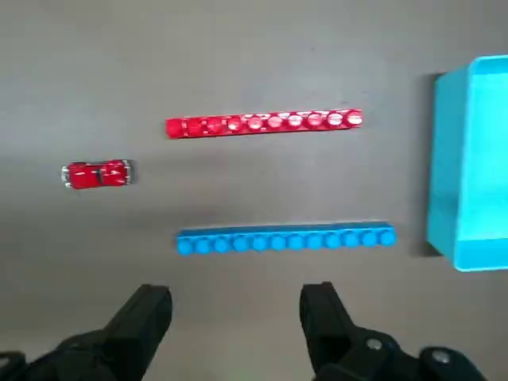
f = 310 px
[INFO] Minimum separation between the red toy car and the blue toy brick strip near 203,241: 0.123 m
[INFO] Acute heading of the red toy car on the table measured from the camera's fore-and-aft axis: 86°
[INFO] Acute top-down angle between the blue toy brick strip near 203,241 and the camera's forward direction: 88°
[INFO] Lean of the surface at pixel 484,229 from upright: 89°
